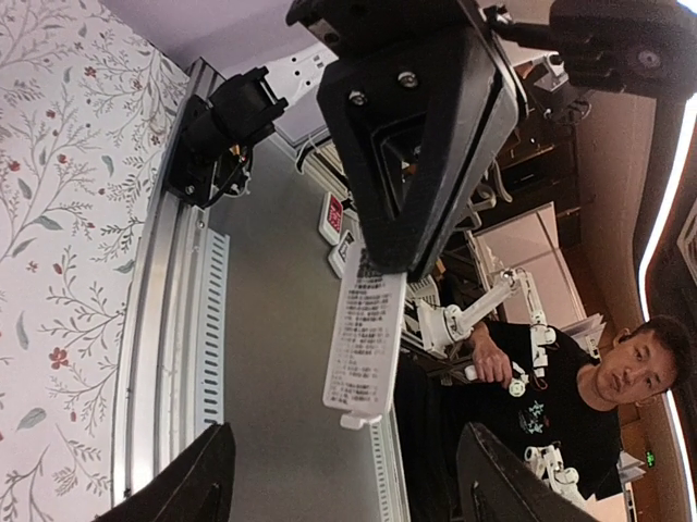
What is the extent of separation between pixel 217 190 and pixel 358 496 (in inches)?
19.89

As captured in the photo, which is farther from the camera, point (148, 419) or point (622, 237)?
point (622, 237)

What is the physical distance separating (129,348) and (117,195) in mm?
165

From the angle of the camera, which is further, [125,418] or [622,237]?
[622,237]

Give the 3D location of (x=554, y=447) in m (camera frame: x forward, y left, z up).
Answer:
(0.707, -0.499, -0.458)

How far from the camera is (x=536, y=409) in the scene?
78.9 cm

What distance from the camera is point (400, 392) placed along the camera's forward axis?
83.6 centimetres

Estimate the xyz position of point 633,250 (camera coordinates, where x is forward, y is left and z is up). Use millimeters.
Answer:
(3048, -2972, 48)

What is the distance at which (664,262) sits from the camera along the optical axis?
261.2cm

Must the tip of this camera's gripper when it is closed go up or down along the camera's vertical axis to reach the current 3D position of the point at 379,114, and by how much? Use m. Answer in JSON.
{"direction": "up", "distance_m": 0.105}

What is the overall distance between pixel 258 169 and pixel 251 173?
0.030 metres

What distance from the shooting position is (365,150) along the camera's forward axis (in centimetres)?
12.5

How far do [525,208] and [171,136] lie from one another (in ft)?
13.719

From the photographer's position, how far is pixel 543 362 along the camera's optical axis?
0.839m

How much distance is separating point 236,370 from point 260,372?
4.0 cm

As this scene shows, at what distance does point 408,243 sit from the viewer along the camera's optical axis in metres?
0.107

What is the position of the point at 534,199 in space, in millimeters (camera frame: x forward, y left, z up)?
(3887, -2179, 644)

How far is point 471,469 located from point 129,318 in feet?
1.093

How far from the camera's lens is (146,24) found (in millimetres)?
464

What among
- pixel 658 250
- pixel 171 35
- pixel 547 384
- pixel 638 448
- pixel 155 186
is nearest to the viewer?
pixel 155 186

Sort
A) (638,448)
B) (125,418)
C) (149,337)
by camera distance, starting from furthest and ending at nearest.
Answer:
(638,448)
(149,337)
(125,418)

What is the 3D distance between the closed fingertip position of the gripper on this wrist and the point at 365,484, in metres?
0.546

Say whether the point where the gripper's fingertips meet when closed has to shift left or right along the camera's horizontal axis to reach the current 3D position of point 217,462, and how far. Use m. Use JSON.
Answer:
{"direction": "left", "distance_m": 0.032}

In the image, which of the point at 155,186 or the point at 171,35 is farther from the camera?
the point at 171,35

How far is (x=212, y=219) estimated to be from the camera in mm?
472

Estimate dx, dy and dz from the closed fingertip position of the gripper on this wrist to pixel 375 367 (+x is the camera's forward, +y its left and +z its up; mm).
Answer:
(11, -8, 20)

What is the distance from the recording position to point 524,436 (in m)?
0.770
